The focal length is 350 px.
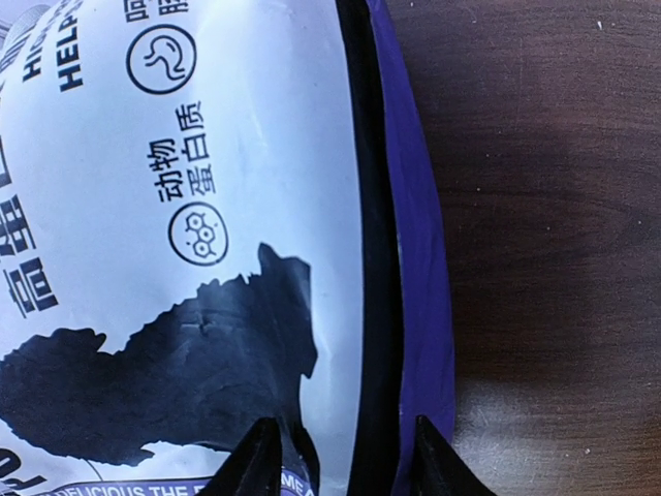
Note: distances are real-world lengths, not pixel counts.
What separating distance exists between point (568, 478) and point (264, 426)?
0.496 ft

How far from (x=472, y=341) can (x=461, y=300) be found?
0.77 inches

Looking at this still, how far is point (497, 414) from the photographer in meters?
0.14

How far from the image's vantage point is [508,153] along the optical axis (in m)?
0.14

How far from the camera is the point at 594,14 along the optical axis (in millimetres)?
122

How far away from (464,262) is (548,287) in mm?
40

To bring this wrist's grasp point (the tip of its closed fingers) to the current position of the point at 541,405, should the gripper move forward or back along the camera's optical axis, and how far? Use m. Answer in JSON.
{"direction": "forward", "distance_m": 0.036}

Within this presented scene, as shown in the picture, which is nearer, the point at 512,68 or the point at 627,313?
the point at 627,313

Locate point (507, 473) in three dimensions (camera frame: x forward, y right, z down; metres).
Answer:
(0.131, 0.083, 0.110)

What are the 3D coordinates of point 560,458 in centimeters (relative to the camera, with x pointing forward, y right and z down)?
(12.1, 10.7, 10.1)

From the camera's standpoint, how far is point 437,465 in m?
0.07

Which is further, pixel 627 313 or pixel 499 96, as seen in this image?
pixel 499 96

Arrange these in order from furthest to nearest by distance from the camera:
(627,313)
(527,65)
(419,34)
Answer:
(419,34) > (527,65) > (627,313)

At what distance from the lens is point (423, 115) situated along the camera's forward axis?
0.16m

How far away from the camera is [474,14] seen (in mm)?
149

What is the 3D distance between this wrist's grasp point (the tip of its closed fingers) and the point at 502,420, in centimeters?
9.0

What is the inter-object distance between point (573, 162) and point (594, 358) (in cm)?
8.8

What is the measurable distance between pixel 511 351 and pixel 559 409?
1.52 inches

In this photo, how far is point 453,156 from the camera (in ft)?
0.50

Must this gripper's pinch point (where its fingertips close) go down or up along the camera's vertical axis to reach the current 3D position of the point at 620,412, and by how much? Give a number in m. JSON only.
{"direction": "down", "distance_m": 0.023}

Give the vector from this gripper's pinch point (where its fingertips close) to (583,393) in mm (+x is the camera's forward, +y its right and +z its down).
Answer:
(29, 110, 12)

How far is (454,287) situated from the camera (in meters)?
0.15

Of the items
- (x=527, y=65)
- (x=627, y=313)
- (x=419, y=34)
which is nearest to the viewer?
(x=627, y=313)

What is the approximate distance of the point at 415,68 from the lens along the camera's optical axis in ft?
0.53

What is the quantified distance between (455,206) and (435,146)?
30mm

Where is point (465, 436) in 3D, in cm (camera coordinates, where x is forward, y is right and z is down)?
(14.1, 6.1, 9.0)

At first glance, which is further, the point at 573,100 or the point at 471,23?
the point at 471,23
